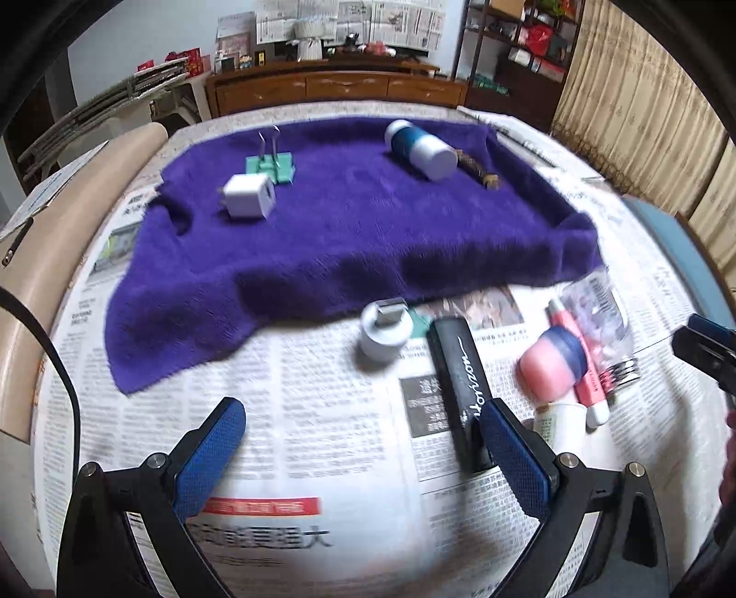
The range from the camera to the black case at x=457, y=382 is 12.4 centimeters.
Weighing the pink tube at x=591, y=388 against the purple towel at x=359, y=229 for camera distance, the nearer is the pink tube.
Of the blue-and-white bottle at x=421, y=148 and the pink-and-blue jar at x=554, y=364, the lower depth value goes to the pink-and-blue jar.
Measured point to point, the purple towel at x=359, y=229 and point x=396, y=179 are 8.0 centimeters apart.
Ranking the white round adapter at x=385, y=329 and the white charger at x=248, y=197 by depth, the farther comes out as the white charger.
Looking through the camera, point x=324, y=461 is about 11.2 centimeters away.
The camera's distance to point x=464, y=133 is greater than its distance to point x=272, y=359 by 12.7 centimeters.
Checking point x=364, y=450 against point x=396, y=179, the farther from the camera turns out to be point x=396, y=179.
